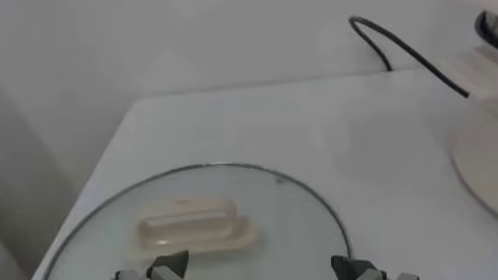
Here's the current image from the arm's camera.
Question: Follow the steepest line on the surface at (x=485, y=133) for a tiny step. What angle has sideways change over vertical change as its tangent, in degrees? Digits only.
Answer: 2

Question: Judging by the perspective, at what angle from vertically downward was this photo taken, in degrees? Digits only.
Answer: 58

